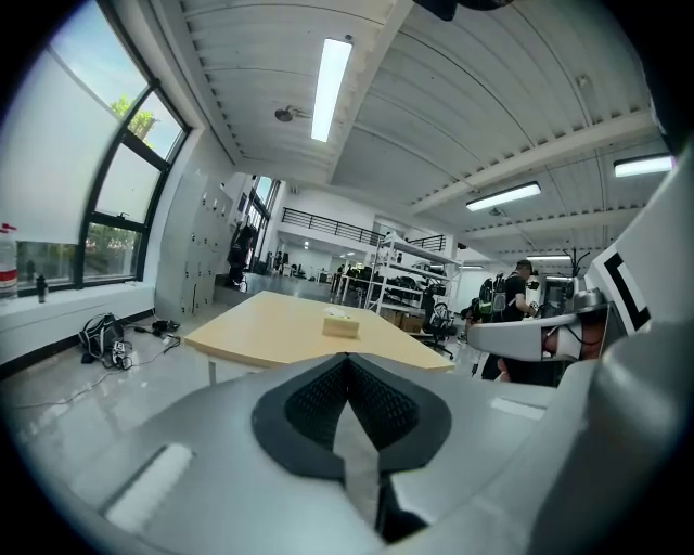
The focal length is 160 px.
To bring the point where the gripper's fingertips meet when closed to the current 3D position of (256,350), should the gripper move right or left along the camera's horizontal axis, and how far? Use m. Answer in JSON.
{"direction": "left", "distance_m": 0.280}

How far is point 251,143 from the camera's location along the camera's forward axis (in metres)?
2.065

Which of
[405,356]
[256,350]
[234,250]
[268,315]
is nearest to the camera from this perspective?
[256,350]

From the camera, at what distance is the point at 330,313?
734 millimetres

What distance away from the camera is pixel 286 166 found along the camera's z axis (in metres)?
2.654

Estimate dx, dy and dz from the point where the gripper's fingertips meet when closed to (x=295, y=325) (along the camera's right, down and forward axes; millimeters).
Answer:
(-247, 179, 603)

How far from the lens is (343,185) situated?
298.7 cm

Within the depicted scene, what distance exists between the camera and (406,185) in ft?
8.874

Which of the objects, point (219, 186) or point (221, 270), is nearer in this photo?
point (219, 186)

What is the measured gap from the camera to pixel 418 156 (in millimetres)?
1894

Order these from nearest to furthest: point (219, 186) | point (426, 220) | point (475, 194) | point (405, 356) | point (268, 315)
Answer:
point (405, 356) < point (268, 315) < point (219, 186) < point (475, 194) < point (426, 220)

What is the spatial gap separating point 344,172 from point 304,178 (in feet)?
2.479

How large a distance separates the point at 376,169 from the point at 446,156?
1.113 metres

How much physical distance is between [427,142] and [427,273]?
2.326 meters

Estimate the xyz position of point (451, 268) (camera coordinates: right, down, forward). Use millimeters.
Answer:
(2577, -170, 3674)

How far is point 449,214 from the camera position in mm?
3231

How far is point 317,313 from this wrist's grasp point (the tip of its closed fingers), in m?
0.927

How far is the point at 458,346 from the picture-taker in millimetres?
3048

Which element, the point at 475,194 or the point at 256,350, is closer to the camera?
the point at 256,350

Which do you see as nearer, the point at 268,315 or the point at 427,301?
the point at 268,315

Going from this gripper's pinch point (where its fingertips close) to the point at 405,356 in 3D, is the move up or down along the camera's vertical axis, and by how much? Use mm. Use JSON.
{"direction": "down", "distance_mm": 281}

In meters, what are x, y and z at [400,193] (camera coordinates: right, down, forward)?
(1.059, -1.642, 3.004)

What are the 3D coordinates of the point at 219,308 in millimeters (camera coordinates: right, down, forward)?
(-2156, 561, 2318)

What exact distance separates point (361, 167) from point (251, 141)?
191.6 centimetres

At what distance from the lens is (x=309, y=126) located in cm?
169.3

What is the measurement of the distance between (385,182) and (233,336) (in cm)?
317.8

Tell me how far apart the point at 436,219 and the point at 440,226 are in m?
0.212
